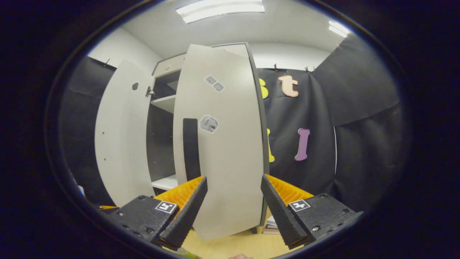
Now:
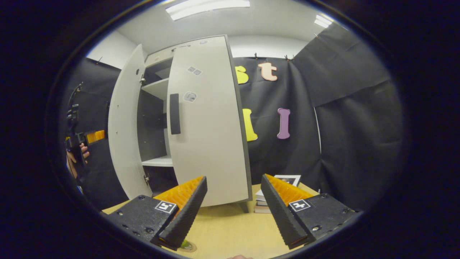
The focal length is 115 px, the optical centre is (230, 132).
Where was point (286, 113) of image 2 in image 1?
[306, 134]
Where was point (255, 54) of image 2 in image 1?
[274, 65]
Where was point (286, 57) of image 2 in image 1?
[306, 69]
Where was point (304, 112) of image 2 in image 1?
[324, 132]
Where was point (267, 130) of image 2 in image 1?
[285, 152]
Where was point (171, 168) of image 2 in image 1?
hidden
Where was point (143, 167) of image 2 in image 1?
[154, 189]
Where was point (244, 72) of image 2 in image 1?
[264, 85]
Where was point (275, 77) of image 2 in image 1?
[296, 92]
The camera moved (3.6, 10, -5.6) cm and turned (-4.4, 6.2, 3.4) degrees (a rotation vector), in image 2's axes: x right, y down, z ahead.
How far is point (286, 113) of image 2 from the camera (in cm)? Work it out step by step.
In image 1: (306, 134)
Lens distortion: too large to triangulate
Depth ≈ 88.6 cm
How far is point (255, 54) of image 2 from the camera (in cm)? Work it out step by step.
In image 1: (274, 65)
Lens distortion: too large to triangulate
Depth ≈ 98.4 cm
